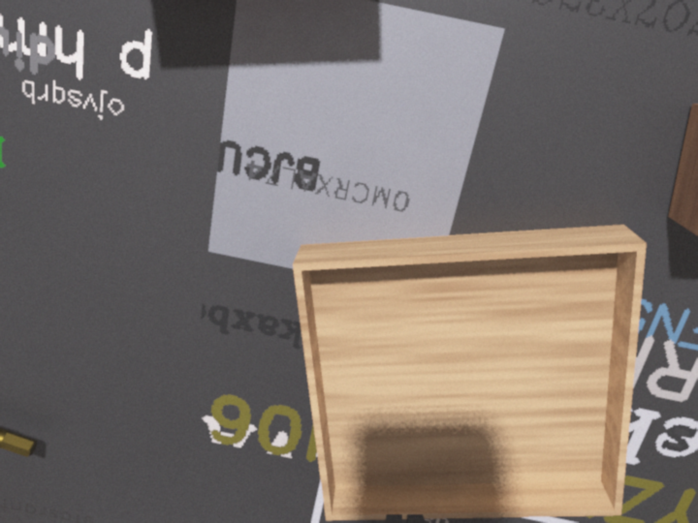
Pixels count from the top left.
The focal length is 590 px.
Prompt: Please compute the straight-line distance between the spot at pixel (438, 9) and the tray located at (472, 371). [inches] Roughly is fine.
Response: 4

Prompt: Looking at this photo, what's the depth of the tray located at (472, 371)? [inches] Roughly is fine.
Response: 8

Prompt: Camera-to-spot at pixel (421, 269) range? [inches] Roughly is fine.
Response: 7

